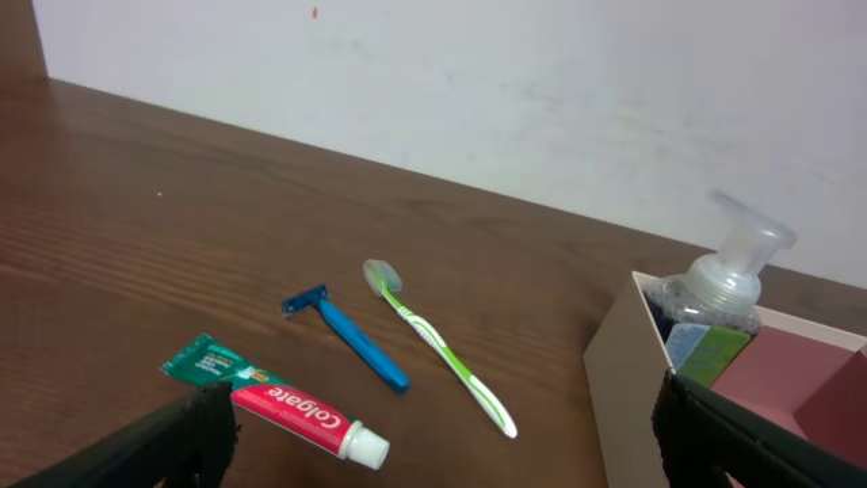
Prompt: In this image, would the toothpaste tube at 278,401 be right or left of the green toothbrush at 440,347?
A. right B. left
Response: B

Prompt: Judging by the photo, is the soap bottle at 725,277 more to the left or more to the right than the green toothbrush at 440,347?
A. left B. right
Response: B

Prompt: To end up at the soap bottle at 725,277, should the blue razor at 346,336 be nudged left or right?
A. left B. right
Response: B

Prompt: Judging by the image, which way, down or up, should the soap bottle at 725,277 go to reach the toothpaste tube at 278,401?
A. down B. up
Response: A

